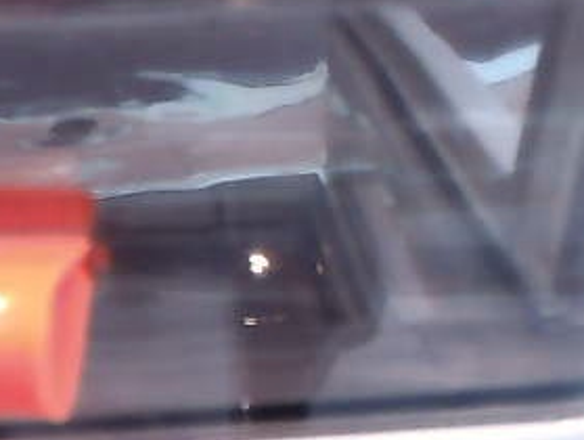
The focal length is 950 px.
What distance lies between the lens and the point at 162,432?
0.318 feet

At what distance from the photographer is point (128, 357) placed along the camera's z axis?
0.313 feet

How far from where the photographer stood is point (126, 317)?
0.310ft

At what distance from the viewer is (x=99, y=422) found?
0.315 feet
